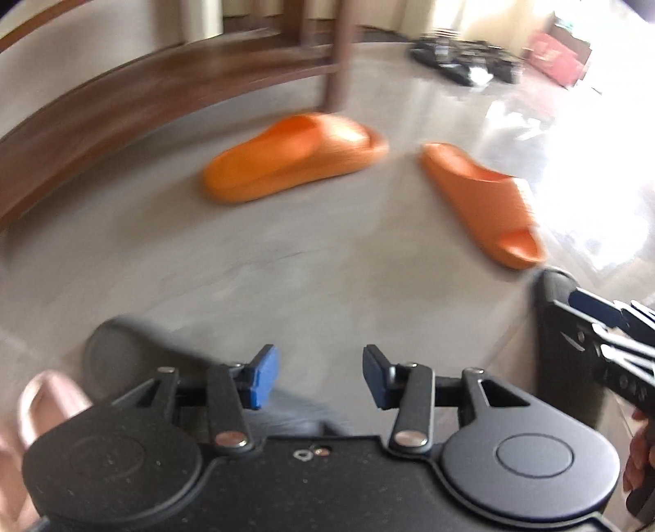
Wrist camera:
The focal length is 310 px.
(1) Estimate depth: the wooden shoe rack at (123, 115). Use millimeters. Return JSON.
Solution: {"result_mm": 296}
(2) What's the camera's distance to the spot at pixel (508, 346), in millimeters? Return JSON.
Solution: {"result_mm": 320}
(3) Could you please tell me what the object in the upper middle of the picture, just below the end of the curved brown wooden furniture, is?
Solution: It is an orange slipper.
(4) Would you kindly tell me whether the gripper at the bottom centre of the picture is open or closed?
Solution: It is open
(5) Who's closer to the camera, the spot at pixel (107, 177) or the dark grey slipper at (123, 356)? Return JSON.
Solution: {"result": "dark grey slipper at (123, 356)"}
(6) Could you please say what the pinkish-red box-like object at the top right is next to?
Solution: A pair of black shoes
